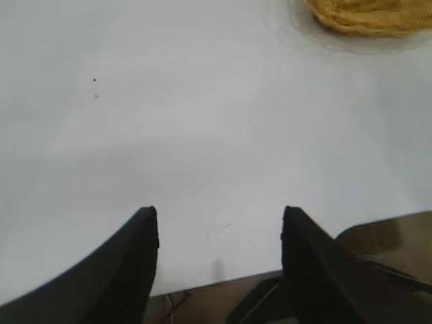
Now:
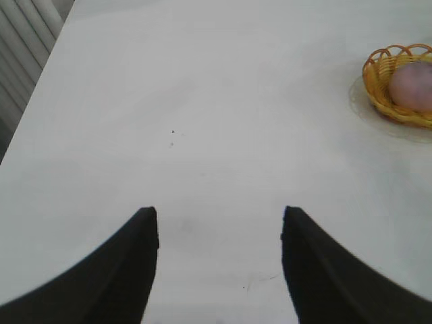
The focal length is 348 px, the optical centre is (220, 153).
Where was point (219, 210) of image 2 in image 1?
[163, 164]
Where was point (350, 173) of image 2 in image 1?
[297, 100]
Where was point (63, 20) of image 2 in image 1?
out of view
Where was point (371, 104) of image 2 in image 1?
[312, 15]
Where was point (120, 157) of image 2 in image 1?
[38, 120]
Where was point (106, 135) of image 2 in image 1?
[16, 95]
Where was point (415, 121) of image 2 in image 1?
[359, 31]
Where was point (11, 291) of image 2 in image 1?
out of view
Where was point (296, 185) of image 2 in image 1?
[242, 122]
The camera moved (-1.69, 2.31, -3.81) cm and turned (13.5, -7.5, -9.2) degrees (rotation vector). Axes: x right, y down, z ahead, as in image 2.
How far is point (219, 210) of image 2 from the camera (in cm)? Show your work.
Match in image 1: (163, 164)
Lens distortion: small
Corrected for the turn = (163, 164) rotated by (-13.5, 7.5, 9.2) degrees = (200, 241)
Parallax in y = 241 - 210 = 31 px
Pixels from centre = 241 - 153 = 88 px
Depth = (focal length × move down - pixels from centre × move ahead) / parallax = (348 × 2.31 - 88 × (-3.81)) / 31 = (803.88 - (-335.28)) / 31 = 1139.16 / 31 = 36.7 cm
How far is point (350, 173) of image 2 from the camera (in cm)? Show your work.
Match in image 1: (297, 100)
Lens distortion: small
Corrected for the turn = (297, 100) rotated by (-13.5, 7.5, 9.2) degrees = (347, 199)
Parallax in y = 199 - 173 = 26 px
Pixels from centre = 199 - 153 = 46 px
Depth = (focal length × move down - pixels from centre × move ahead) / parallax = (348 × 2.31 - 46 × (-3.81)) / 26 = (803.88 - (-175.26)) / 26 = 979.14 / 26 = 37.7 cm
